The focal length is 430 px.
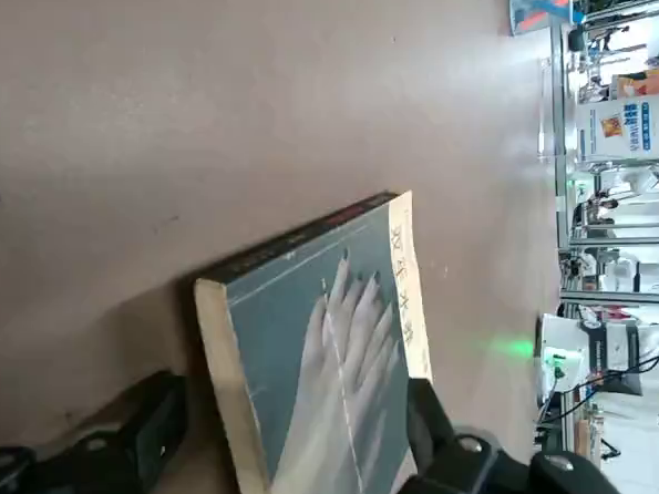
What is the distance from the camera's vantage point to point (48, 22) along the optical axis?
119 mm

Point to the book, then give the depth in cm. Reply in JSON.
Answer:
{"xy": [320, 354], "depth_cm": 18.7}

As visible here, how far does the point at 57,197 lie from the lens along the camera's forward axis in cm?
12.1

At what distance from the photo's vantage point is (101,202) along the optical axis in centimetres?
13.2

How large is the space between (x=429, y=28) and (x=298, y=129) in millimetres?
257

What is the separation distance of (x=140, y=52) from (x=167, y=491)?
0.507ft

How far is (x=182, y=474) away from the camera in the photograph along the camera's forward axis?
6.23 inches

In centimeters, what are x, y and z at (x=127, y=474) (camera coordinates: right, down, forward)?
(-4.0, 4.5, 8.4)

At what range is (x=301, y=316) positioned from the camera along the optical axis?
0.576ft

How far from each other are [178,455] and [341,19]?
249mm

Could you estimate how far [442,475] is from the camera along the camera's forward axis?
0.09 m

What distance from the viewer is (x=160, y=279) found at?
0.494 ft

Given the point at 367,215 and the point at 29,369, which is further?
the point at 367,215

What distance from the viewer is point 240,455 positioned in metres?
0.15

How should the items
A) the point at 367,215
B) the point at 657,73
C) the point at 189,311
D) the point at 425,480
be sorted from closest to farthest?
the point at 425,480 < the point at 189,311 < the point at 367,215 < the point at 657,73

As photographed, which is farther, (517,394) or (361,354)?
(517,394)

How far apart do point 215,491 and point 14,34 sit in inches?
6.74

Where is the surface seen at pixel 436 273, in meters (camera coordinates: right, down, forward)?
(0.103, 0.025, 0.413)
